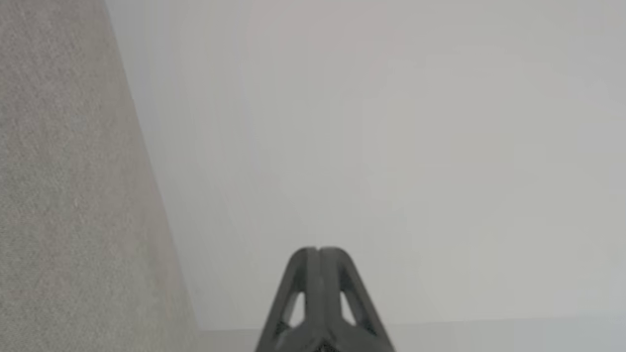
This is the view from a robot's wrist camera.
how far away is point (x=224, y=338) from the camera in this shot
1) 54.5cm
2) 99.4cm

2

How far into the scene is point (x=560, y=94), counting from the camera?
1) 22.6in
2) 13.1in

1

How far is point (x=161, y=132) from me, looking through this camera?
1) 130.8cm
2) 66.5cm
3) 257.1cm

2

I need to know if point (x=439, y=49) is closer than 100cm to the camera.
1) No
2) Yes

2

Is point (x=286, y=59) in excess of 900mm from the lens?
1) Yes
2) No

2

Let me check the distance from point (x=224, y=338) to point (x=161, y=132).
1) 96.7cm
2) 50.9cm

2

